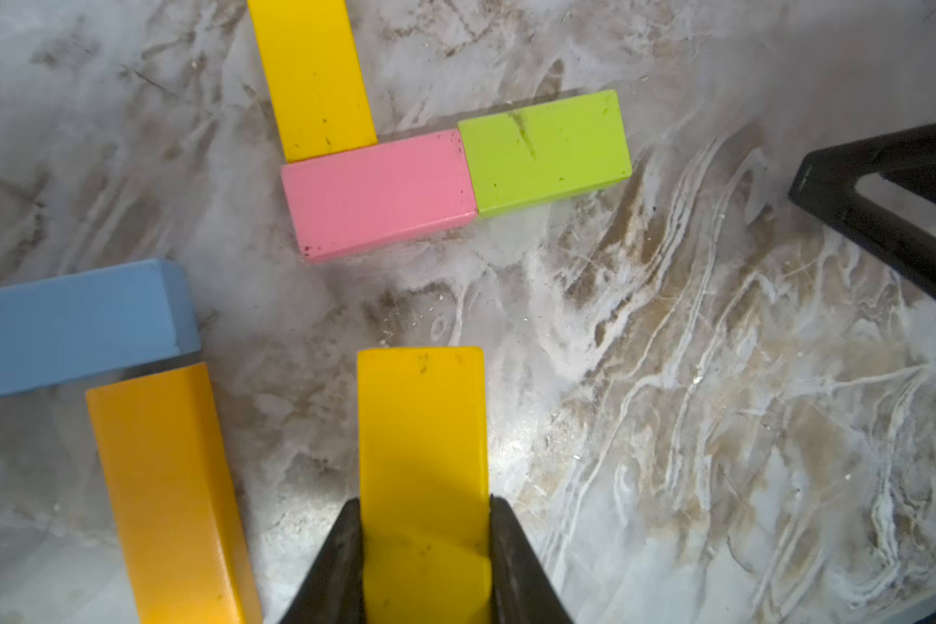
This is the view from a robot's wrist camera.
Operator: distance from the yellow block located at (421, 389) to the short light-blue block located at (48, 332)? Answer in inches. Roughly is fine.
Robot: 4
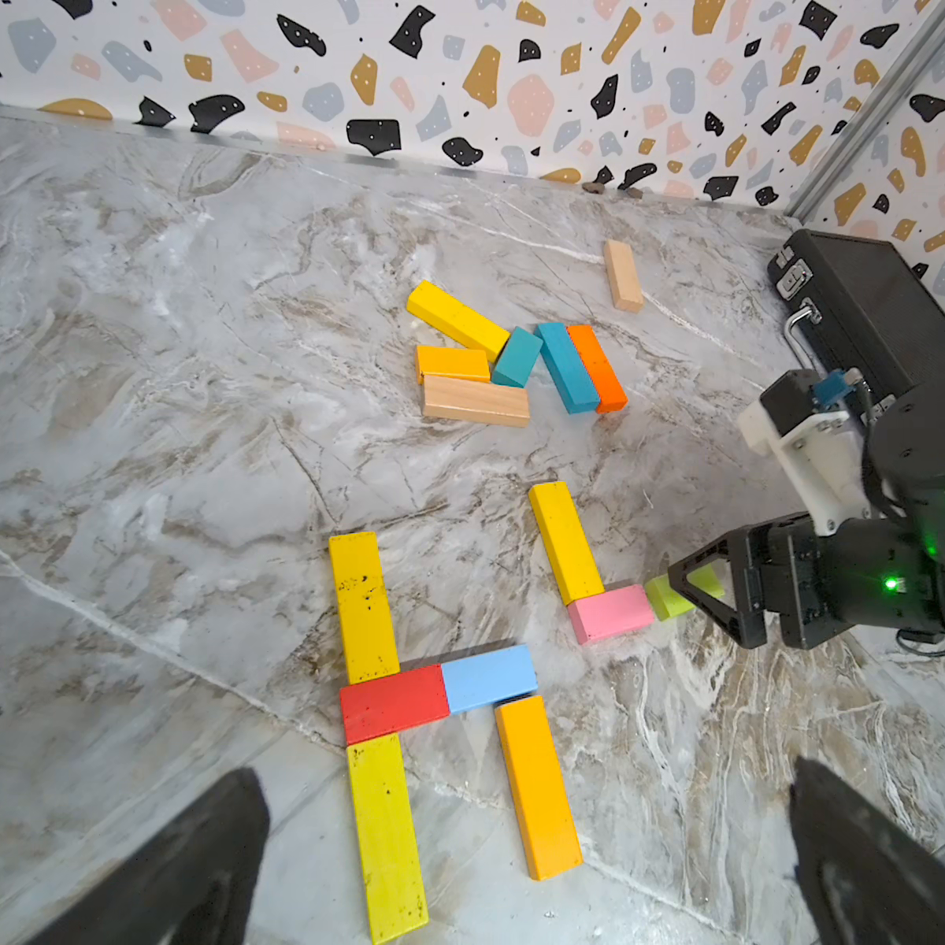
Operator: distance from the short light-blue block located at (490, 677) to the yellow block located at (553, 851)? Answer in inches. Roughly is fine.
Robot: 4
